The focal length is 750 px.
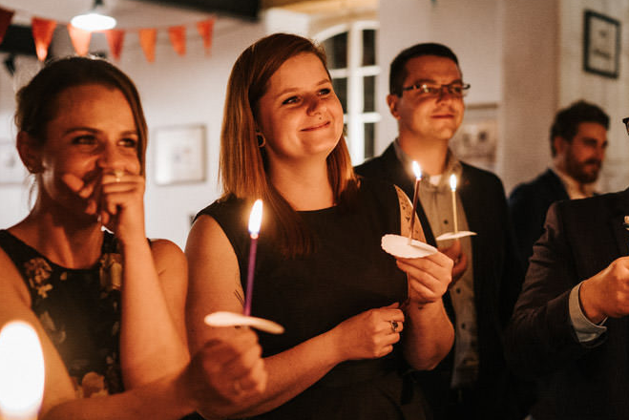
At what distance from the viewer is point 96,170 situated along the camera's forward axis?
126cm

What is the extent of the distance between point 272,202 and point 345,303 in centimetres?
28

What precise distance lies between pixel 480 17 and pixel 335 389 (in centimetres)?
451

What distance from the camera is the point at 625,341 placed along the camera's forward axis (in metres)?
1.68

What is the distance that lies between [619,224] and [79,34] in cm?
548

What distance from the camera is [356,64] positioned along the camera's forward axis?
7.57 metres

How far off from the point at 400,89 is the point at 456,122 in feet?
0.81

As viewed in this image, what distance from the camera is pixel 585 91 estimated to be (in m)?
5.33

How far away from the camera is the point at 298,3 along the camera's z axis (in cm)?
750

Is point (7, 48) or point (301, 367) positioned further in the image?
point (7, 48)

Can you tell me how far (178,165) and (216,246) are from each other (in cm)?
712

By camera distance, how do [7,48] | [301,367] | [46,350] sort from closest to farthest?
[46,350], [301,367], [7,48]

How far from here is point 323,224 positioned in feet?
5.60

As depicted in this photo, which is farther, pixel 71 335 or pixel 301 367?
pixel 301 367

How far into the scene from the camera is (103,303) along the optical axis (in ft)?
4.20

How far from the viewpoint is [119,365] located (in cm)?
125

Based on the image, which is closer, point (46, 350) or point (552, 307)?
point (46, 350)

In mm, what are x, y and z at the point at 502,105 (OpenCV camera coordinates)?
(1330, -737, 5332)

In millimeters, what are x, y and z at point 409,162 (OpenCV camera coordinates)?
(333, -164, 2620)

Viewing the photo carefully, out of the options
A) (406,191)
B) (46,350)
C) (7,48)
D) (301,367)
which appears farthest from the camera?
(7,48)

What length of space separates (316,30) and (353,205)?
6394 mm

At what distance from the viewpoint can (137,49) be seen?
29.4ft

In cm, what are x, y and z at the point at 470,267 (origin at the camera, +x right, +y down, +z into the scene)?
(53, 20, 254)
